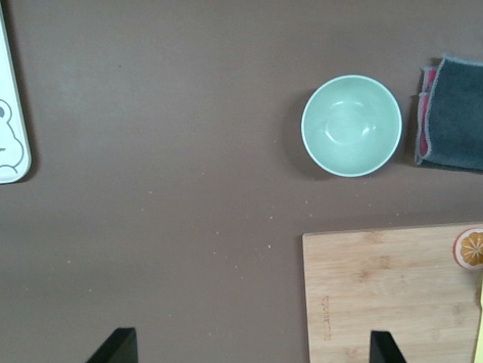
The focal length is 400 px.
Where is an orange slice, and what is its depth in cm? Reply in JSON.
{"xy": [475, 247], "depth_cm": 53.3}
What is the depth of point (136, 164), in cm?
53.8
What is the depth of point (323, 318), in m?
0.556
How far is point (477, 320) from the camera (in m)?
0.555
